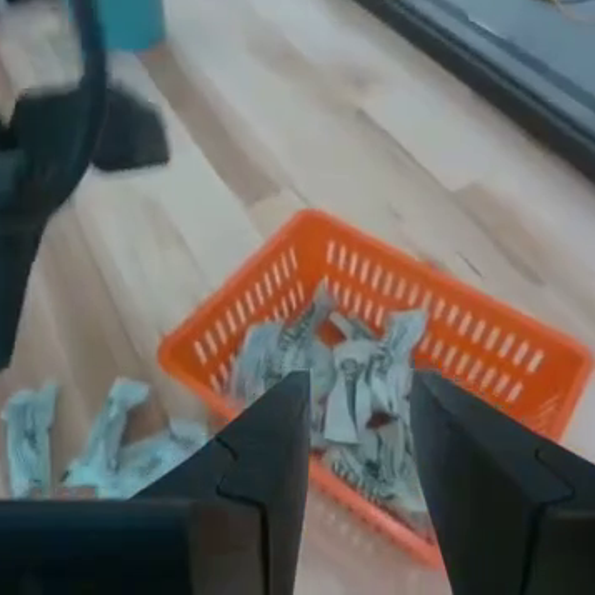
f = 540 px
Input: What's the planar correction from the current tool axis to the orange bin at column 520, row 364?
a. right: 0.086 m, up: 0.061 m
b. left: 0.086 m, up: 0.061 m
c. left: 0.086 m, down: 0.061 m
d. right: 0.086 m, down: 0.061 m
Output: d
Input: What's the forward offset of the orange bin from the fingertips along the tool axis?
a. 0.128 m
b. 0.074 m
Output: a
